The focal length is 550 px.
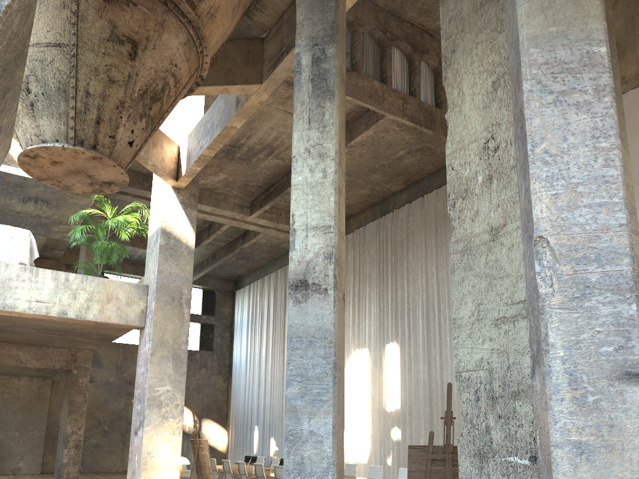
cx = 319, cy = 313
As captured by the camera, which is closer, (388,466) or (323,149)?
(323,149)

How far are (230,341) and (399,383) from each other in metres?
13.2

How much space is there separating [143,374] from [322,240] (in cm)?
601

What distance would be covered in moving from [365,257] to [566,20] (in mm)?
16359

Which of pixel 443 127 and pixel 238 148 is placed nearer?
pixel 443 127

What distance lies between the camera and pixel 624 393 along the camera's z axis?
1.83 meters

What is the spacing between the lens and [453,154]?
3546mm

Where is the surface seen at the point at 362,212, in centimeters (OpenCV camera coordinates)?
(152, -354, 1926)

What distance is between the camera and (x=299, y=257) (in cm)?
360

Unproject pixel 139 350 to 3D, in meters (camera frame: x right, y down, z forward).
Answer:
(-2.98, 0.62, 9.08)

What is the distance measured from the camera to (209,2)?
4571 mm

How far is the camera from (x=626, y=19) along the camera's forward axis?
11.8 m

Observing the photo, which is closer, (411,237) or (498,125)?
(498,125)

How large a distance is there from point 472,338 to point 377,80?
11.3 m

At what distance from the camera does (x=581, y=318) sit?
191 centimetres

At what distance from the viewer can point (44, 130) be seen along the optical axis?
4075 millimetres

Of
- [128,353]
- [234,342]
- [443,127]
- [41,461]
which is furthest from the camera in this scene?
[234,342]

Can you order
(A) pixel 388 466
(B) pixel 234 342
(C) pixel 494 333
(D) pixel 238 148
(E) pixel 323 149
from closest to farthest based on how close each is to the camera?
(C) pixel 494 333 < (E) pixel 323 149 < (D) pixel 238 148 < (A) pixel 388 466 < (B) pixel 234 342

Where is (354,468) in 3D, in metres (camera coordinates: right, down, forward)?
(0.77, 3.46, 12.26)

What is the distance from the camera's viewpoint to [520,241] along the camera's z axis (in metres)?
3.01

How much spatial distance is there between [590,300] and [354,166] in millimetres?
14816

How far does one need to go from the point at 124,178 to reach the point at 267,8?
3.07m

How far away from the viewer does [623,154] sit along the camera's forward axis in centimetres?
364
